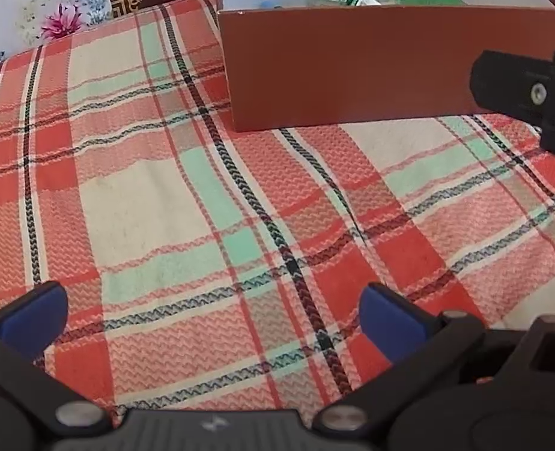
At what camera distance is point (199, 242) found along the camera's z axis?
27.1cm

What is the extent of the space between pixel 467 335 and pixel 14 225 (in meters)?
0.296

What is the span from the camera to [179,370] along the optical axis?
22.0 cm

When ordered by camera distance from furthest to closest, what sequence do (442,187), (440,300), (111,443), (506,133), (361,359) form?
(506,133), (442,187), (440,300), (361,359), (111,443)

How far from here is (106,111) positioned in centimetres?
35.4

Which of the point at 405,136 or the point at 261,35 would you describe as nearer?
the point at 261,35

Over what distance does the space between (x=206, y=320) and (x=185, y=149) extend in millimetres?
140

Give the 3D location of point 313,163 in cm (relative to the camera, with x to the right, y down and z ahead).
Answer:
(2.5, -4.2, 30.5)

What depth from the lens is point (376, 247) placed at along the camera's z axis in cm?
26.6

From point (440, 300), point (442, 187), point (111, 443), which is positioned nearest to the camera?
point (111, 443)

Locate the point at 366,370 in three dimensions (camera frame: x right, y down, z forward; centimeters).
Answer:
(4.5, 7.2, 21.3)

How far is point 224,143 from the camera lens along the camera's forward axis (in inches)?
12.88

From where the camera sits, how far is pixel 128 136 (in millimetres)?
334

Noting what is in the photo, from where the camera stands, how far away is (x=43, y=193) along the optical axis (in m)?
0.297

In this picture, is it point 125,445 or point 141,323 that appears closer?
point 125,445

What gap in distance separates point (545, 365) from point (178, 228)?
0.760 feet

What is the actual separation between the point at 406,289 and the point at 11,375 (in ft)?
0.713

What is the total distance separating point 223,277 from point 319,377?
0.081m

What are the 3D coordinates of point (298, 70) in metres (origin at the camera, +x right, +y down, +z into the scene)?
(0.016, -0.104, 0.290)

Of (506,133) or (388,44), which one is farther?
(506,133)

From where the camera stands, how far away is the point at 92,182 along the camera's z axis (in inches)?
11.96

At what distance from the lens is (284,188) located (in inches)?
11.59

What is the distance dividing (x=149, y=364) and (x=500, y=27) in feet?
1.022
